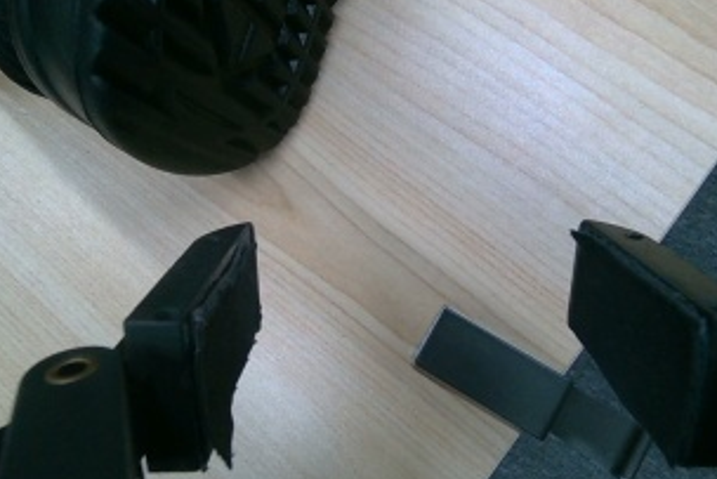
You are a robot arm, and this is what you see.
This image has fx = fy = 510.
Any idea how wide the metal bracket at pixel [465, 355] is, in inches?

0.8 in.

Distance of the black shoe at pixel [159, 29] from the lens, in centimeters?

10.9 cm.

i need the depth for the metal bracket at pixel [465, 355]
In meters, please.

0.161 m.

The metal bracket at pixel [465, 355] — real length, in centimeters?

7.3 cm.

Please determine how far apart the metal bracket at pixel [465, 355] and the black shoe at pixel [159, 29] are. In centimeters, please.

12.3 cm.

